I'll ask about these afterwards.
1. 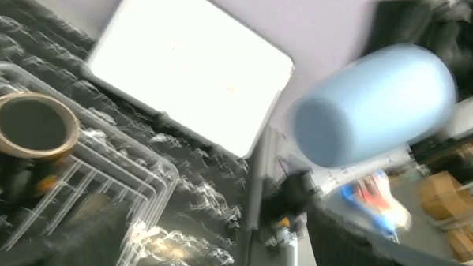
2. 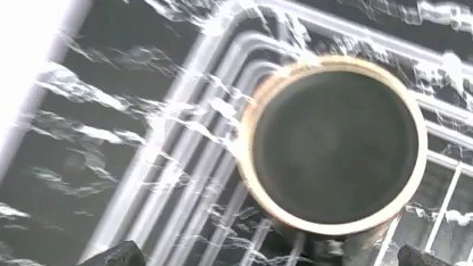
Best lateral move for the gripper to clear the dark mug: left.
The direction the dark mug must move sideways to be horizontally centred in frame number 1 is right.
